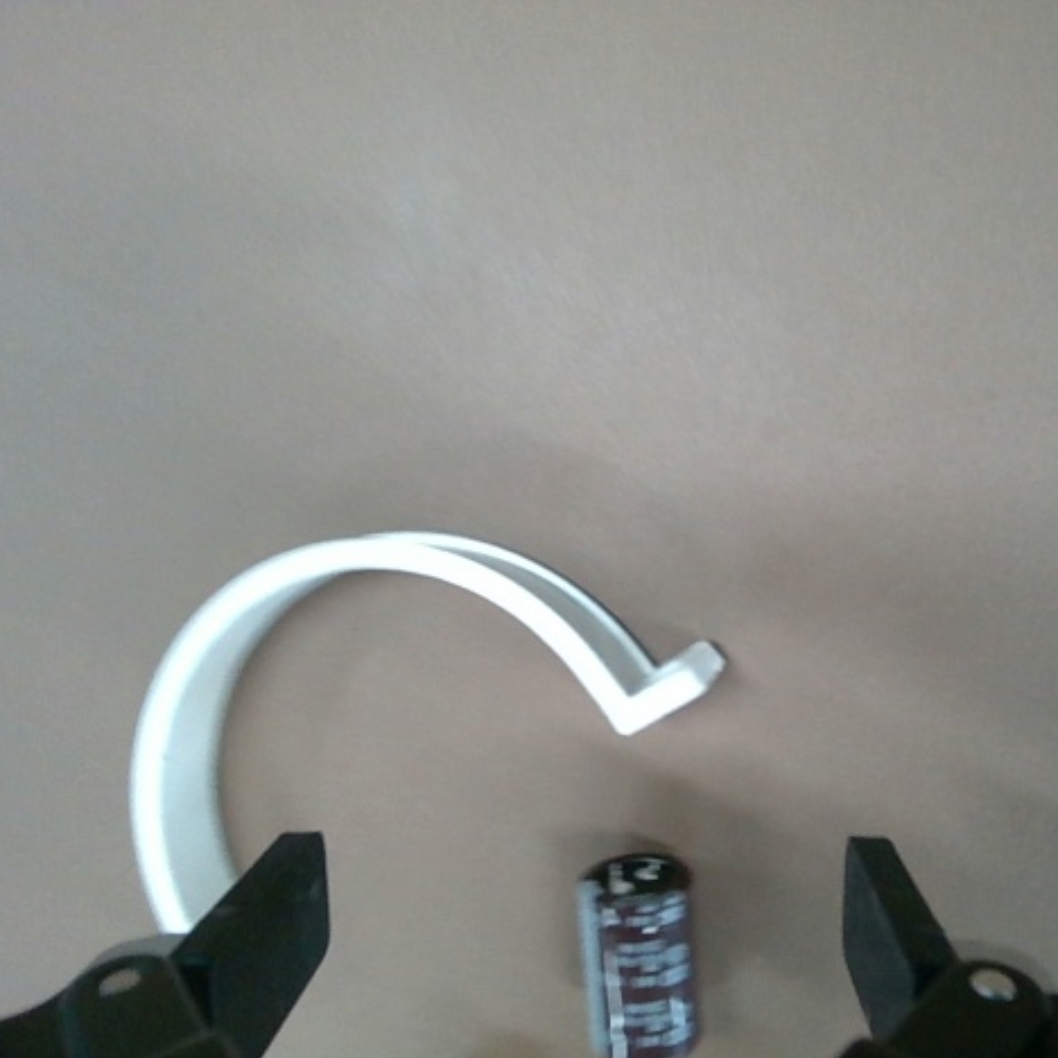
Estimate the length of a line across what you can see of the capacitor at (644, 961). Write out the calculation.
Physical size ~ 2.8 cm
Edges: (584, 964), (692, 959)
Size in the image = sqrt((692 - 584)**2 + (964 - 959)**2) = 108 px
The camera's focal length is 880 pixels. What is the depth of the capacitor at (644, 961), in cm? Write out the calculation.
Depth = focal length * physical size / size in the image = 880 * 2.8 / 108 = 22.8 cm
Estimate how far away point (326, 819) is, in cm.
26.9
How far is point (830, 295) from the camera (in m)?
0.220
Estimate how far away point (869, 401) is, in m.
0.221
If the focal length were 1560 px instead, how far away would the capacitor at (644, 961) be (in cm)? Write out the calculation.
Depth = focal length * physical size / size in the image = 1560 * 2.8 / 108 = 40.4 cm
